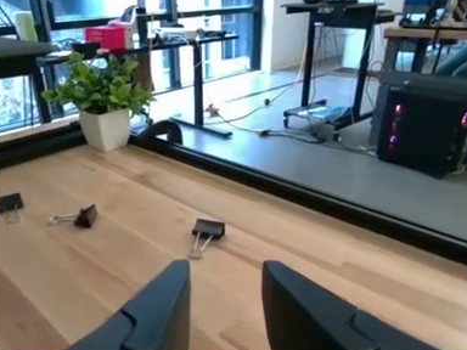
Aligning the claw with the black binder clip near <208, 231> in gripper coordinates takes 0.005 m right and 0.122 m down.
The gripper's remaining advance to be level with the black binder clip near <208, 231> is 0.307 m.
